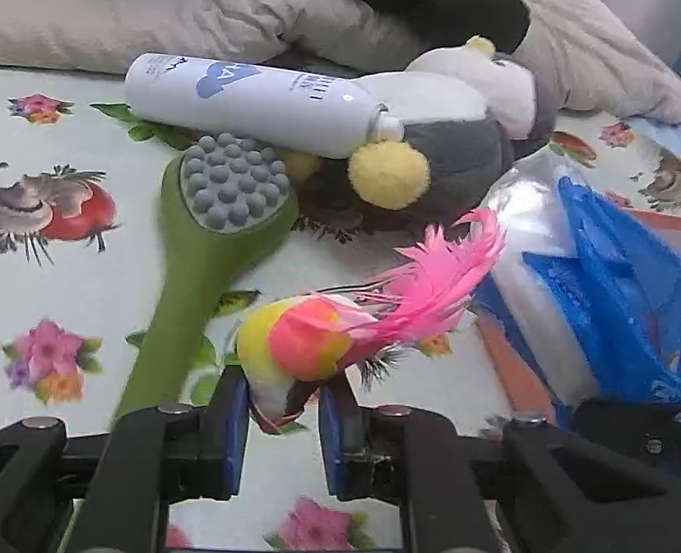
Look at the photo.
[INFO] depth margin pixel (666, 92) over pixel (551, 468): 0.866 m
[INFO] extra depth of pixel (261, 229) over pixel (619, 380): 0.230 m
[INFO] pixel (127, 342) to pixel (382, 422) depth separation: 0.243 m
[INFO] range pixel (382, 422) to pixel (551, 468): 0.036 m
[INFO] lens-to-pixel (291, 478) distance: 0.329 m
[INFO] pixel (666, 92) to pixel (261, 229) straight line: 0.877 m
